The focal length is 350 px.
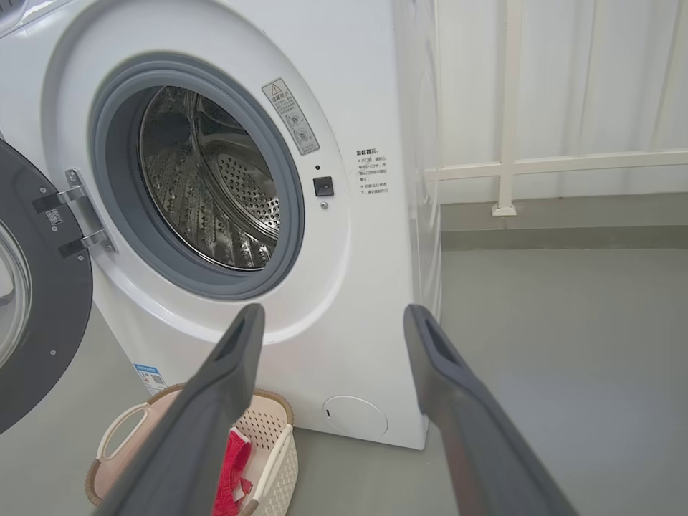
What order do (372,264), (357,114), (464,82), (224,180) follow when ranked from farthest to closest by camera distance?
1. (464,82)
2. (224,180)
3. (372,264)
4. (357,114)

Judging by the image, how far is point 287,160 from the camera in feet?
1.25

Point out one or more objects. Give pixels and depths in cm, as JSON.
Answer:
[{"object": "white railing", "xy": [509, 165], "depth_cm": 99.9}, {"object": "basket", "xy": [280, 444], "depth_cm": 44.6}]

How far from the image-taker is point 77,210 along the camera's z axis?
474 millimetres

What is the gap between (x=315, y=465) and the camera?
559mm

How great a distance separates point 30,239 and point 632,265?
1227mm

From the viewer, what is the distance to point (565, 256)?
3.215ft

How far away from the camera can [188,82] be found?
14.18 inches

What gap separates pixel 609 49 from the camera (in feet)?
2.80

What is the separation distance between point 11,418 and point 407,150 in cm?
60.6

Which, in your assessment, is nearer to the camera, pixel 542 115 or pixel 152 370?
pixel 152 370

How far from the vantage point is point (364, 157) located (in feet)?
1.11

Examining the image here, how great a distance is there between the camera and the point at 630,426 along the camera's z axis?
55.0 cm

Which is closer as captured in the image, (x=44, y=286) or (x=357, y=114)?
(x=357, y=114)

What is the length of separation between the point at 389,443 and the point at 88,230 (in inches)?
21.96

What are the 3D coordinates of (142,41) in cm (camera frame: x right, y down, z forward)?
(-21.7, -23.3, 35.5)

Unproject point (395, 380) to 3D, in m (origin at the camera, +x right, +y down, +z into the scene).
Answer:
(0.067, 0.163, 0.471)

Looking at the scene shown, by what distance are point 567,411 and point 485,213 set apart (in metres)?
0.65
